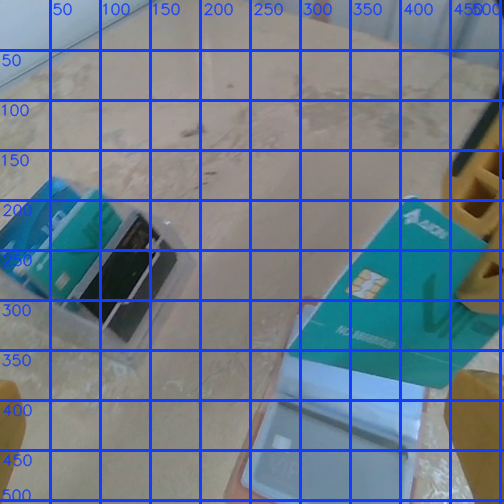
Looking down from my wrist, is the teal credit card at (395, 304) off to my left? No.
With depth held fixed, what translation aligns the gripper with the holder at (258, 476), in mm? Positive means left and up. -19, -181
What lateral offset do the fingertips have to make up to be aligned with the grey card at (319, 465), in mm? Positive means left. -57
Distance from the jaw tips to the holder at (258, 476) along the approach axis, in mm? 105
